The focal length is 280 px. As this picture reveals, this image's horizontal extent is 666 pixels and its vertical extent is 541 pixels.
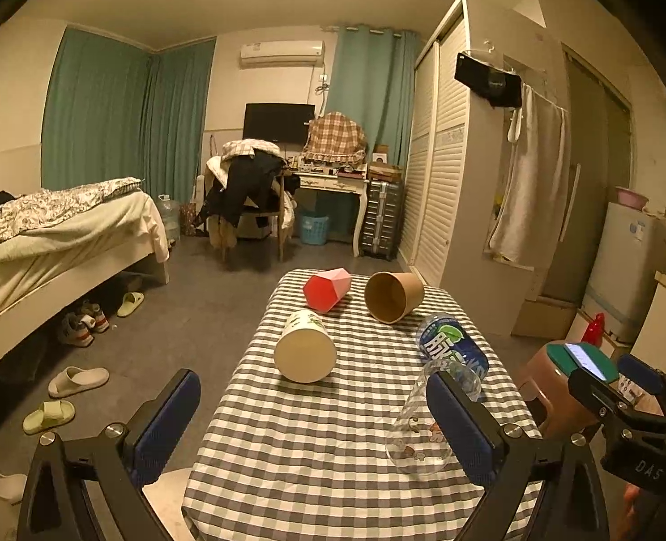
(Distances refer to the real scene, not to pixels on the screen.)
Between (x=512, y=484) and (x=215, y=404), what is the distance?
0.951 m

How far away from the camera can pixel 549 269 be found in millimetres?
1301

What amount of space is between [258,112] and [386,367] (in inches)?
113.23

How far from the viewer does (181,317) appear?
1.228 m

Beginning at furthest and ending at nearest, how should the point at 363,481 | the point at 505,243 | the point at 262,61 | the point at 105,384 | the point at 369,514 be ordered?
the point at 262,61 > the point at 505,243 > the point at 105,384 > the point at 363,481 > the point at 369,514

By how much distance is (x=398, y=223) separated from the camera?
2433 mm

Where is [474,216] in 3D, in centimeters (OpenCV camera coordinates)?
(70.6, -28.0, 122.8)

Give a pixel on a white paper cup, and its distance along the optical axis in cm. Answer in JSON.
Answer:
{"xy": [306, 352], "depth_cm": 29.1}

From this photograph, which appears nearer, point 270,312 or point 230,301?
point 270,312

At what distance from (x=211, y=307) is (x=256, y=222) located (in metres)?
1.221

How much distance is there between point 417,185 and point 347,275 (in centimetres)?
191.8

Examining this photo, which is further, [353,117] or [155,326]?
[353,117]

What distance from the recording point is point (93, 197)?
853mm

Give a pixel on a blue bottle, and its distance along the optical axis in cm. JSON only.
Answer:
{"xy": [451, 346], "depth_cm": 30.6}

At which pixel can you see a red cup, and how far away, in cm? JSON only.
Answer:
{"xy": [326, 290], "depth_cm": 45.7}

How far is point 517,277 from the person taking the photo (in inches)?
51.67

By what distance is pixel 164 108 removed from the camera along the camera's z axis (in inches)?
98.66

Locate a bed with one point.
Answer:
(46, 247)

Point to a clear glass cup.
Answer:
(422, 431)

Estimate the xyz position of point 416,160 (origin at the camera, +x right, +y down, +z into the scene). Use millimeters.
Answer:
(741, -977, 2233)

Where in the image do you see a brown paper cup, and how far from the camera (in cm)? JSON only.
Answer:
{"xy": [393, 296], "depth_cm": 50.7}

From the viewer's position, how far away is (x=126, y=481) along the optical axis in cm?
3.6

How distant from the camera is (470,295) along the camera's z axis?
1.374 metres
